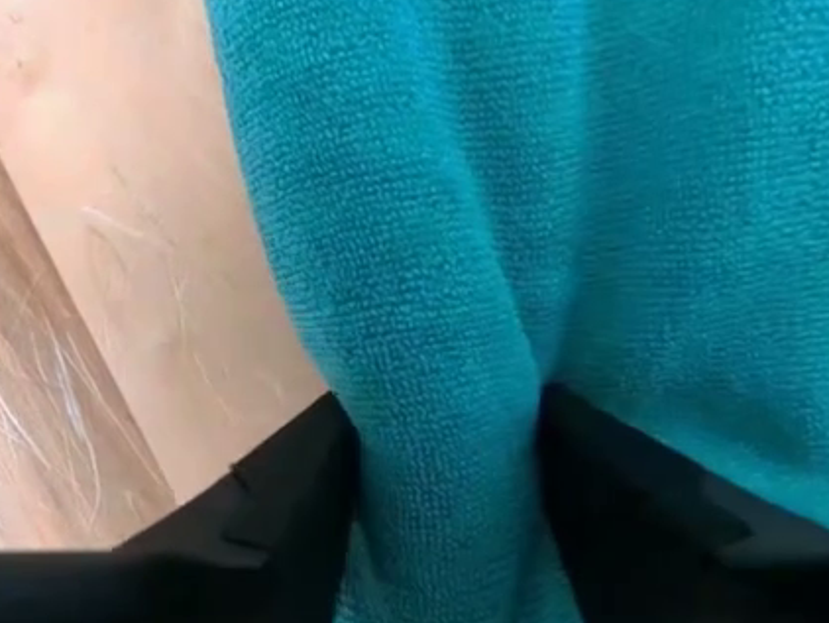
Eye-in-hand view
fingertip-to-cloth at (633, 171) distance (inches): 2.0
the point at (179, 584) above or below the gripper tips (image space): below
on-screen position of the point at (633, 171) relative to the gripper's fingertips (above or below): above
